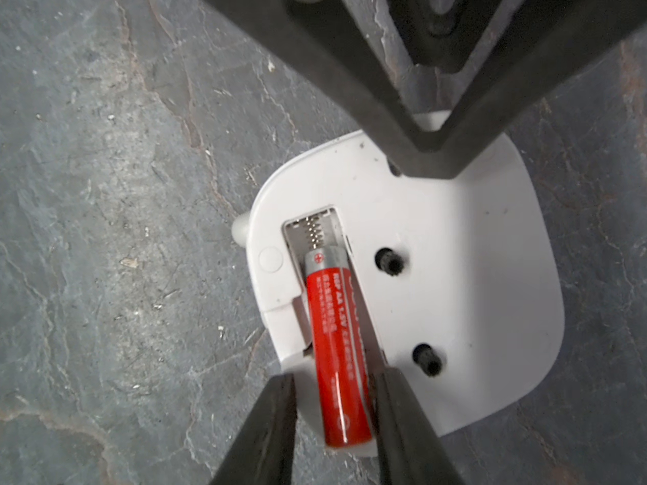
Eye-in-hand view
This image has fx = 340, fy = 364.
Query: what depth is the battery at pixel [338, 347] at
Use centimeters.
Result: Roughly 9.7 centimeters.
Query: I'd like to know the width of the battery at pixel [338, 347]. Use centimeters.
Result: Roughly 1.4 centimeters.
